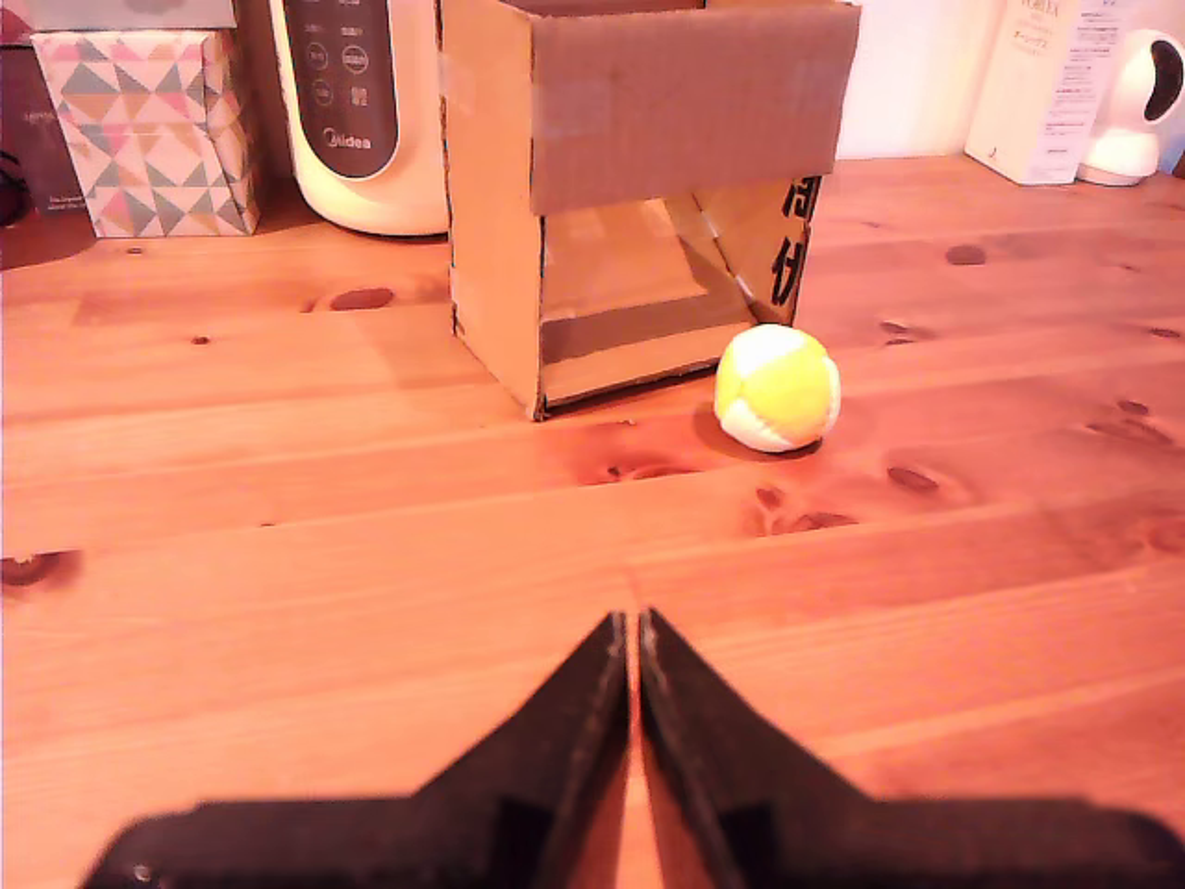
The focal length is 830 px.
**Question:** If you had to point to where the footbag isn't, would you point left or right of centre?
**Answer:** left

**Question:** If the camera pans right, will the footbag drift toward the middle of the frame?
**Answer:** yes

